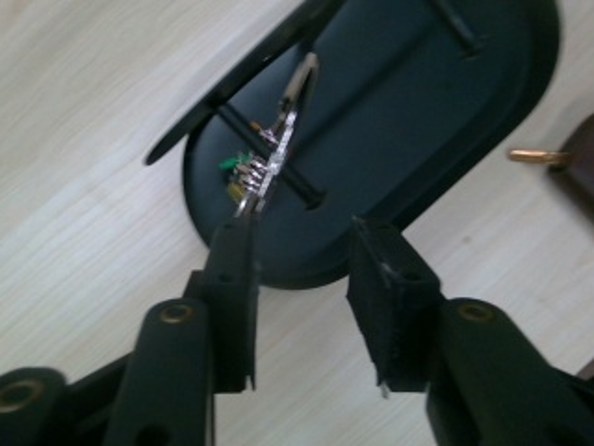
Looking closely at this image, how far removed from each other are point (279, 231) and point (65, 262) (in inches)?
6.04

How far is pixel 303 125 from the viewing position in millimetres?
291

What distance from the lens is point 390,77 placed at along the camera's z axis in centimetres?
29.9

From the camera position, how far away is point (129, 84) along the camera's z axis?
0.27 meters

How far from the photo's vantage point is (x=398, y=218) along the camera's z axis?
1.015ft

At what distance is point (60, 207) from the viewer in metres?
0.27

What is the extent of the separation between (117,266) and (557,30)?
35.2cm

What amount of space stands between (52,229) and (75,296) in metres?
0.05

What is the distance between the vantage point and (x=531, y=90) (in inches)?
12.16

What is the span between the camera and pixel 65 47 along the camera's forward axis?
0.855 ft

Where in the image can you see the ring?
(271, 158)

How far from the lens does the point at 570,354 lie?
34.7cm

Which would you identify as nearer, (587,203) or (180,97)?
(180,97)

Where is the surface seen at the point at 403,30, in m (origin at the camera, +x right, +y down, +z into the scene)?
(0.077, -0.139, 0.298)

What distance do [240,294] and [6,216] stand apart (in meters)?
0.27

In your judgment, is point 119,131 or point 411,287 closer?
point 411,287

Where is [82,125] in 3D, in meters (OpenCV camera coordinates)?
(-0.148, -0.067, 0.267)
